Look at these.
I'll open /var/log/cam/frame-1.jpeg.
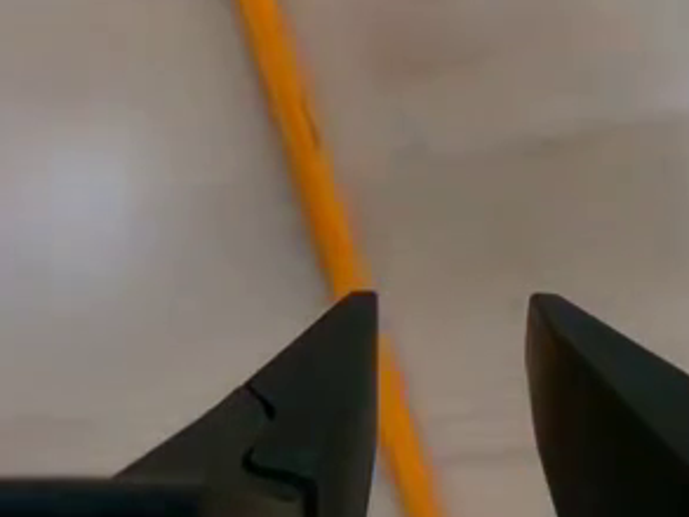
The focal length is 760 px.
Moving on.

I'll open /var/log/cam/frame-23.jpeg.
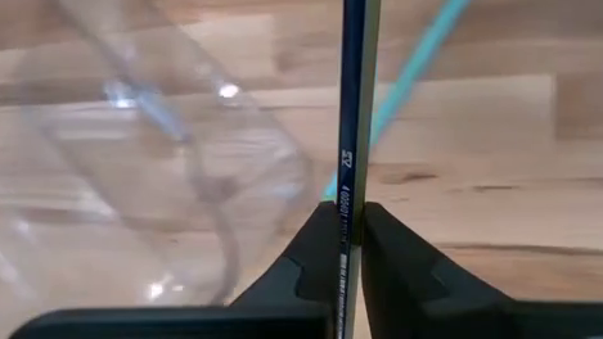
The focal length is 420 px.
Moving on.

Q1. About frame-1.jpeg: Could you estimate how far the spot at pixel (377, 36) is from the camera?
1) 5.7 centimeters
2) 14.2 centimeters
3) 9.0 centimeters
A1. 2)

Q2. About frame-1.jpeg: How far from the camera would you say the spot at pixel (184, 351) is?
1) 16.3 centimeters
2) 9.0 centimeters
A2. 1)

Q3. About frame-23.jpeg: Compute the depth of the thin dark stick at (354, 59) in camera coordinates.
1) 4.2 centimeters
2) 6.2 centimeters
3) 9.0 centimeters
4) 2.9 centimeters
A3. 3)

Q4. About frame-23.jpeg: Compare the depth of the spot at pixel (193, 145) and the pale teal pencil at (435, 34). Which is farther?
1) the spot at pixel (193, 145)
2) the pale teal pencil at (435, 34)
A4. 1)

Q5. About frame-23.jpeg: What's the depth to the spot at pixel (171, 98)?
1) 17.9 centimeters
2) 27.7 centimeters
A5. 2)

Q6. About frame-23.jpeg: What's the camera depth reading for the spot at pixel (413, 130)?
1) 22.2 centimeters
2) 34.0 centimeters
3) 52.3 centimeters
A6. 1)

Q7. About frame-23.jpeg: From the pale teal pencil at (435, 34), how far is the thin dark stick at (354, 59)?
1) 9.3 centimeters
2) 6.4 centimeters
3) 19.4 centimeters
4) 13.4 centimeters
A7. 4)

